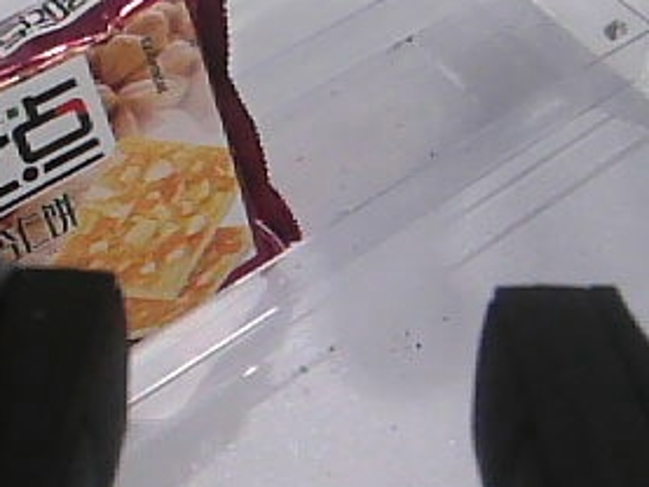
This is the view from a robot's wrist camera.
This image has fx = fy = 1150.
Between the point at (472, 122) and the point at (371, 462), the one more in the foreground is the point at (371, 462).
Relative to the camera, the point at (631, 439) sits at a depth of 92 mm.
From where the picture was taken, the point at (212, 125) is about 356 mm away.
The direct distance between the point at (472, 122) and the point at (371, 462) works out to 149 mm.
The camera is separated from the point at (497, 214) by 438 mm.
The distance between the camera and the point at (162, 282) comes out to 377 mm.
Along the camera's viewing axis, the point at (5, 476) is 89 mm out.
